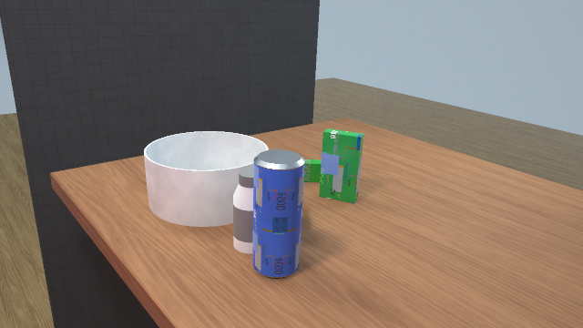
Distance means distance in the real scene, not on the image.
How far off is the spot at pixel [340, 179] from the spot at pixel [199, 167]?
233 mm.
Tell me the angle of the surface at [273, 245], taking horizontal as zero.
90 degrees.
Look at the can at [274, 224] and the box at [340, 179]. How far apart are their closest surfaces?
179 mm.
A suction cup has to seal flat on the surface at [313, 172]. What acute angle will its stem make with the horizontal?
0 degrees.
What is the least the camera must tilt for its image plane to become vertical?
21 degrees.
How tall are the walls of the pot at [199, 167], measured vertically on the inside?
77 mm.
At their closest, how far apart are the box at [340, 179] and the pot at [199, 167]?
80 mm.
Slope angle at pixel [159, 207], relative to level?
87 degrees.
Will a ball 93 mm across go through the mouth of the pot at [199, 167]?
Yes.
